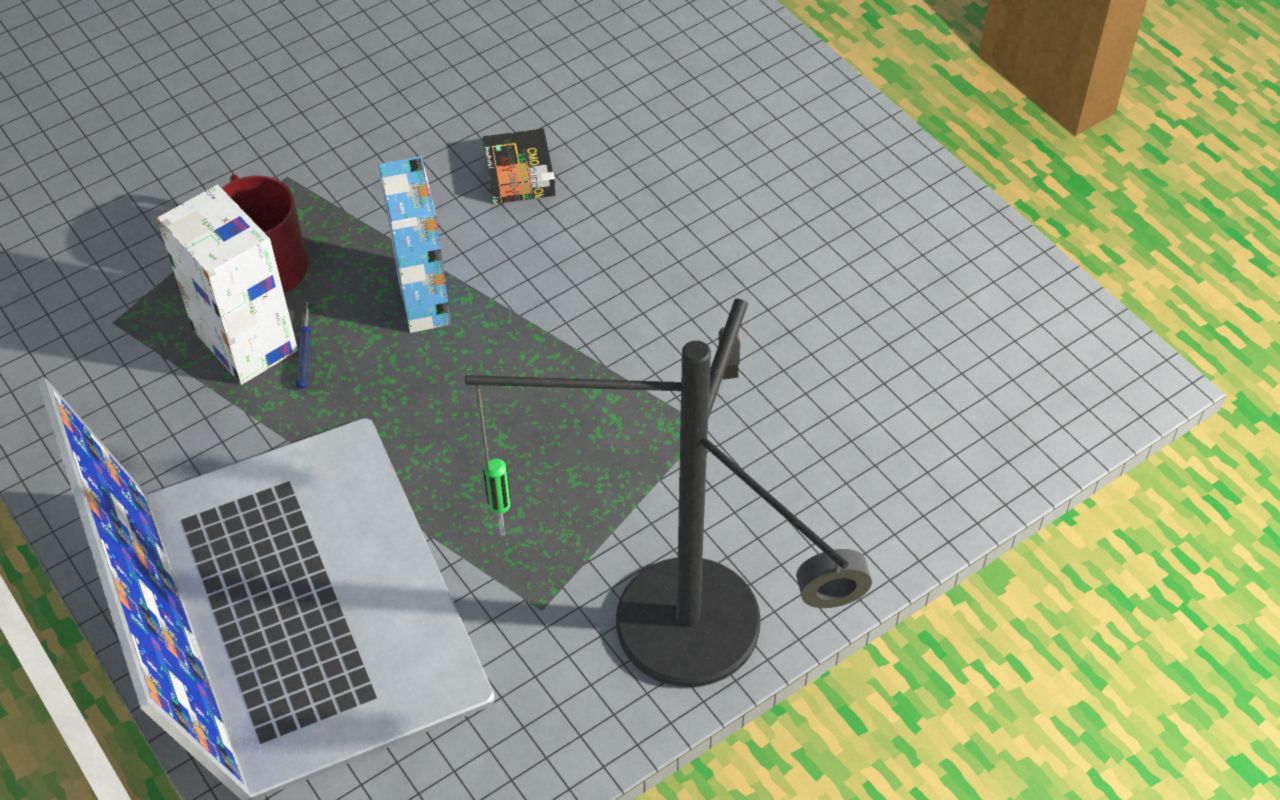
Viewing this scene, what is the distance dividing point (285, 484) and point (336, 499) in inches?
2.17

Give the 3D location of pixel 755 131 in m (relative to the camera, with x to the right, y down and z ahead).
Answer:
(0.134, -0.312, 2.105)

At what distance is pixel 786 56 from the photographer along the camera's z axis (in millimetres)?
2180

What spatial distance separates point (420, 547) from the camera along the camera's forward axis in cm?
175.1

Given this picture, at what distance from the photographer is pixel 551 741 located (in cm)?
164.1

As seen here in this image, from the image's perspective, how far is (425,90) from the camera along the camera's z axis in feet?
7.050

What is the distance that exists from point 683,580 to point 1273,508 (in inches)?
62.98

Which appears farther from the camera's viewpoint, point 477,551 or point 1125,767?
point 1125,767

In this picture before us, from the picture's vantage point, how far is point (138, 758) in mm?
2649

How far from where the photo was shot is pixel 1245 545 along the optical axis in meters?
2.857

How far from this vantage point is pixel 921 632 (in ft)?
9.079

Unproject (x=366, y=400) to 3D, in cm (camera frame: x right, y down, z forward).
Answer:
(-28.3, 0.1, 187.3)

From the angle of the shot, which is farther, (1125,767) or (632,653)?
(1125,767)

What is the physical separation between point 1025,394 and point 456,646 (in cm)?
64.4

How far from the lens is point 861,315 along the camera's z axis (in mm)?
1938

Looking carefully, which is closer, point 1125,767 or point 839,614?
point 839,614

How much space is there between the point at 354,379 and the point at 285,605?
0.282m
